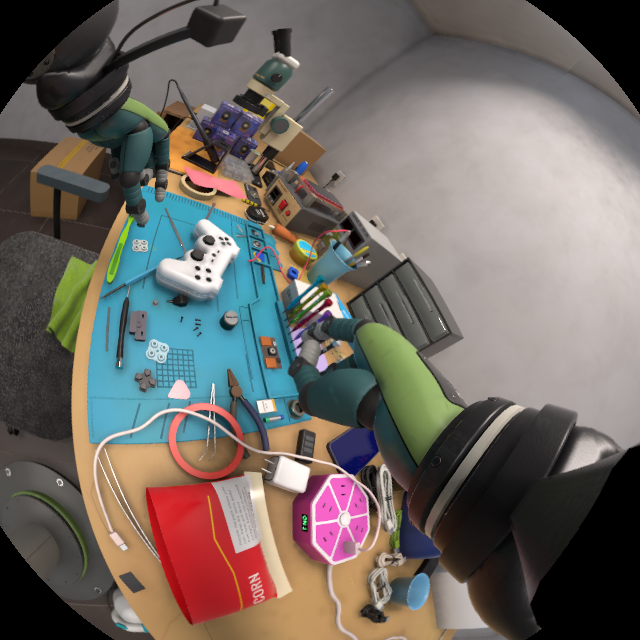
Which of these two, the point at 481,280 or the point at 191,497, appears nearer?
the point at 191,497

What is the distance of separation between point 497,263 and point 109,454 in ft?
3.13

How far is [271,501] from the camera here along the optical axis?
214 millimetres

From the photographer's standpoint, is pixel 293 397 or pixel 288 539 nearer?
pixel 288 539

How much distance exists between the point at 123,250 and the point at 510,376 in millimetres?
946

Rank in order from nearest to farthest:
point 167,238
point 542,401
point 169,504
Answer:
point 169,504 < point 167,238 < point 542,401

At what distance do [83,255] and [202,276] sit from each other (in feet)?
1.69

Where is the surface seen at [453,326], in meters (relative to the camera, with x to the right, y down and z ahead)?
(0.317, 0.015, 0.482)

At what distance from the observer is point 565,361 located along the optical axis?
15.24 inches

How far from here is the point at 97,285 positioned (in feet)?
0.62

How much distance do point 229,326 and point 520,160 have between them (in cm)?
109.3

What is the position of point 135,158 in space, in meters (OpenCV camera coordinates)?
(-0.157, -0.137, 0.114)

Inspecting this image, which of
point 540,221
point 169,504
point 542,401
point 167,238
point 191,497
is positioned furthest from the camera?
point 540,221

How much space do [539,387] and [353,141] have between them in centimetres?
150.4

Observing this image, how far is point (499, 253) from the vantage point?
57.1 centimetres

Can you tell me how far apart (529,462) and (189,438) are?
0.881 feet

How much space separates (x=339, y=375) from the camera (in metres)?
0.11

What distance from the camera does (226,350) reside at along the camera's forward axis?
11.46 inches

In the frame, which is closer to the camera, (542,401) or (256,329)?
(256,329)

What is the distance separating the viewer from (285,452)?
0.25 metres

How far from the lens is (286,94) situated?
1.11 m

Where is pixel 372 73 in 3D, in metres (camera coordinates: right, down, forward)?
(0.417, -1.959, 1.022)

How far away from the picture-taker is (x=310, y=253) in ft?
1.64
